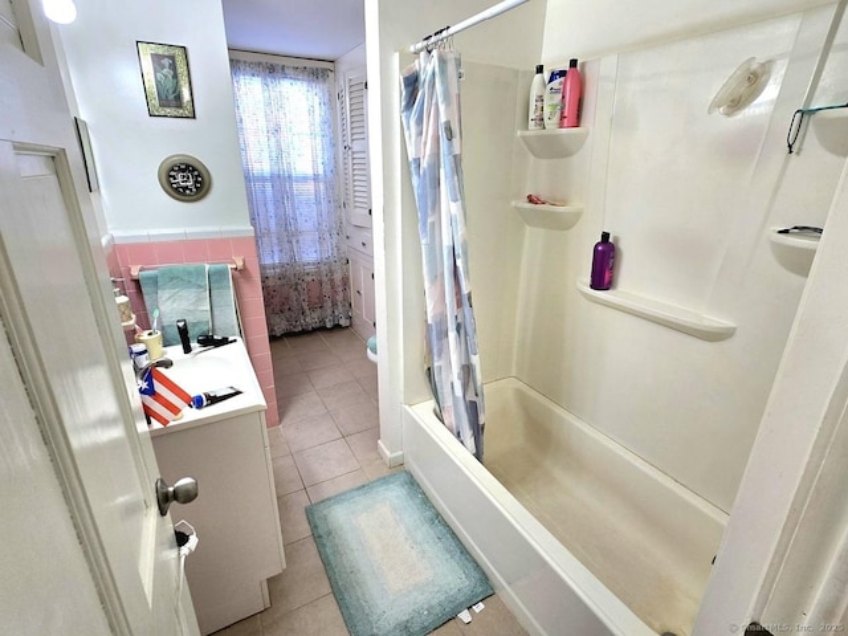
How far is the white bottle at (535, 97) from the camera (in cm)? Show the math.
Endpoints: (538, 64), (535, 130)
Actual size ≈ 28.2 cm
Size in pixels = √((538 − 535)² + (130 − 64)²) = 66 px
Focal length ≈ 400 px
Depth = focal length × actual size ÷ size in pixels = 400 × 28.2 ÷ 66 = 170.9 cm
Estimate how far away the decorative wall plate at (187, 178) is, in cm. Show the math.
Endpoints: (157, 178), (211, 178)
Actual size ≈ 25.9 cm
Size in pixels = 211 − 157 = 54 px
Depth = focal length × actual size ÷ size in pixels = 400 × 25.9 ÷ 54 = 191.9 cm
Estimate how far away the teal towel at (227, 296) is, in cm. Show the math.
Endpoints: (221, 264), (227, 336)
Actual size ≈ 36.9 cm
Size in pixels = √((227 − 221)² + (336 − 264)²) = 72 px
Depth = focal length × actual size ÷ size in pixels = 400 × 36.9 ÷ 72 = 205.0 cm
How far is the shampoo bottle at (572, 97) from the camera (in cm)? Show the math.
Endpoints: (575, 58), (569, 128)
Actual size ≈ 28.0 cm
Size in pixels = √((575 − 569)² + (128 − 58)²) = 70 px
Depth = focal length × actual size ÷ size in pixels = 400 × 28.0 ÷ 70 = 160.0 cm
